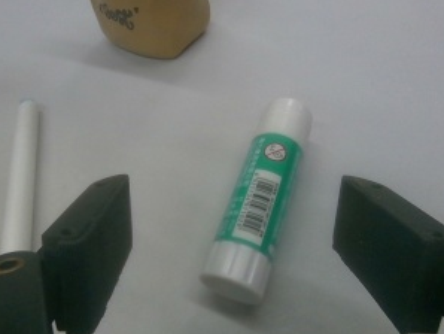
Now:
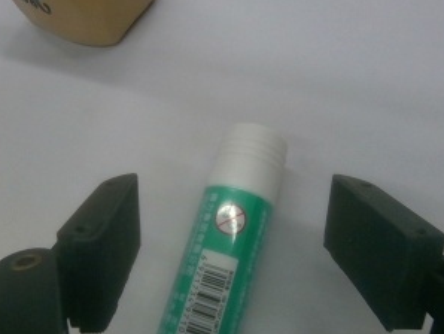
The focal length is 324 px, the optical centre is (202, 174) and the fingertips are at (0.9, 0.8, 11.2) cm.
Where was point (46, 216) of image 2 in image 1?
[116, 168]
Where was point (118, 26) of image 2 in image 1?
[180, 43]
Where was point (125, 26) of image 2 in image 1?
[183, 46]
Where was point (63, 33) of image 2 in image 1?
[136, 46]
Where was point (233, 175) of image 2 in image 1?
[275, 127]
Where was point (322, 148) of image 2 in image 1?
[337, 131]
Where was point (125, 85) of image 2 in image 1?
[182, 85]
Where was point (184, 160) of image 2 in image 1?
[228, 134]
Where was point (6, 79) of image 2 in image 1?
[85, 77]
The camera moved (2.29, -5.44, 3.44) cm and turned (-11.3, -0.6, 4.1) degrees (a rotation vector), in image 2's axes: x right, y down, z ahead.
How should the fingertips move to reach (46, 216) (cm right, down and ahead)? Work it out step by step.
Same point in image 1: (116, 168)
Lens distortion: small
Without the rotation = (116, 168) rotated by (11.3, 0.6, -4.1) degrees = (115, 109)
Disparity in y = 109 − 216 = -107 px
Pixels from centre = 109 − 174 = -65 px
Depth = (focal length × move down − pixels from centre × move ahead) ÷ disparity = (324 × (-5.44) − (-65) × 3.44) ÷ (-107) = (-1762.56 − (-223.6)) ÷ (-107) = -1538.96 ÷ (-107) = 14.4 cm
Right of the camera = (x − centre x) × depth ÷ focal length = (46 − 202) × 14.4 ÷ 324 = -6.9 cm
Down from the camera = (y − centre y) × depth ÷ focal length = (216 − 174) × 14.4 ÷ 324 = 1.9 cm
From the fingertips = (right, down, depth) − fingertips = (-6.9, 1.9, 14.4) − (0.9, 0.8, 11.2) = (-7.8, 1.1, 3.2) cm
Is that point where the fingertips would close? no
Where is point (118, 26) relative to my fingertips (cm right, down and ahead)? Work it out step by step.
Same point in image 1: (180, 43)
Lens distortion: small
Without the rotation = (180, 43) rotated by (11.3, 0.6, -4.1) degrees = (168, -37)
Disparity in y = -37 − 26 = -63 px
Pixels from centre = -37 − 174 = -211 px
Depth = (focal length × move down − pixels from centre × move ahead) ÷ disparity = (324 × (-5.44) − (-211) × 3.44) ÷ (-63) = (-1762.56 − (-725.84)) ÷ (-63) = -1036.72 ÷ (-63) = 16.5 cm
Right of the camera = (x − centre x) × depth ÷ focal length = (118 − 202) × 16.5 ÷ 324 = -4.3 cm
Down from the camera = (y − centre y) × depth ÷ focal length = (26 − 174) × 16.5 ÷ 324 = -7.5 cm
From the fingertips = (right, down, depth) − fingertips = (-4.3, -7.5, 16.5) − (0.9, 0.8, 11.2) = (-5.2, -8.3, 5.3) cm
Is that point where the fingertips would close? no
